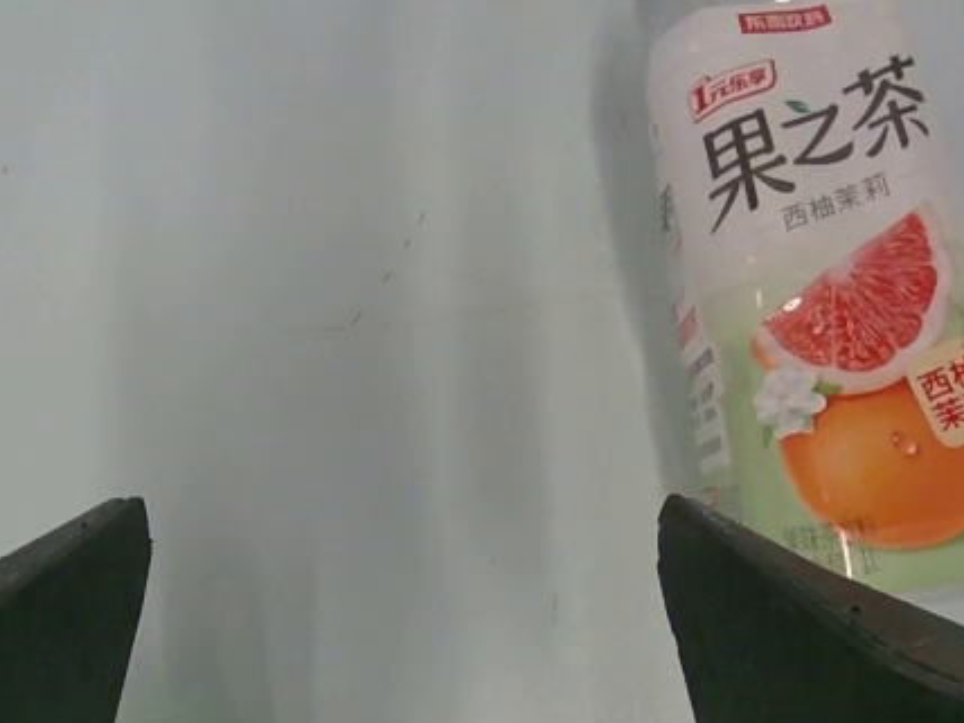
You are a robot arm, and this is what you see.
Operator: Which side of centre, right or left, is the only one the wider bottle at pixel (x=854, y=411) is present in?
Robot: right
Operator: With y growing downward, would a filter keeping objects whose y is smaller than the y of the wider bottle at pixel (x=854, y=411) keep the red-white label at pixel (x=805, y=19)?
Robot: yes
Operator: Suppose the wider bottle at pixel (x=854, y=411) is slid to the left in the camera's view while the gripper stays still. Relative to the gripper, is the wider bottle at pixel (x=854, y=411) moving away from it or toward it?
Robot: toward it
